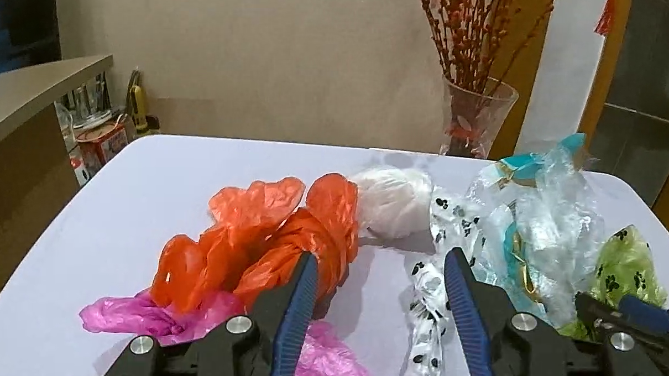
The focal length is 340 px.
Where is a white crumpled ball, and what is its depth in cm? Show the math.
Position in the image: (391, 202)
Edge pixels: (388, 165), (401, 238)
Size in the image = sqrt((401 - 388)^2 + (238 - 165)^2) = 74 px
Physical size ≈ 5.9 cm
Depth = focal length * physical size / size in the image = 340 * 5.9 / 74 = 27.1 cm
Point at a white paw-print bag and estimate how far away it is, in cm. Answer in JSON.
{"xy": [429, 332], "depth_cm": 18.4}
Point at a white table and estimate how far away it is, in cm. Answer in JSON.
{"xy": [107, 233], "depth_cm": 23.1}
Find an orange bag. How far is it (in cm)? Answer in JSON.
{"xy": [272, 244], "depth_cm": 18.5}
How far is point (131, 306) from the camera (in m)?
0.134
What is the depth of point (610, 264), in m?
0.233
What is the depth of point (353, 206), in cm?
24.4
